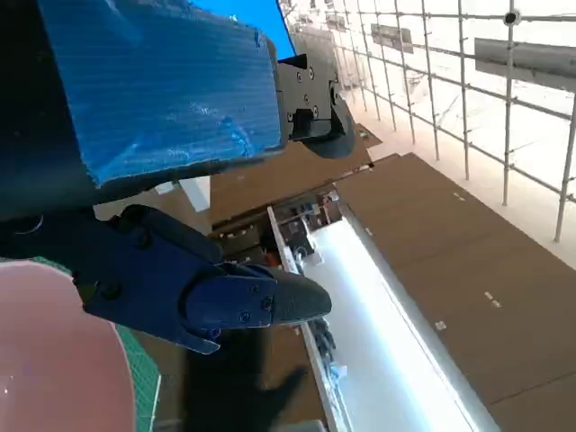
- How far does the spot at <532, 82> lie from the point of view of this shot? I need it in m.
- About 2.55m
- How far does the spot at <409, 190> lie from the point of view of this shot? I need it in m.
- About 3.00m
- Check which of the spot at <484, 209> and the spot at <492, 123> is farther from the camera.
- The spot at <492, 123>
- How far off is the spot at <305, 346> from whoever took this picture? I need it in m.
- About 2.08m
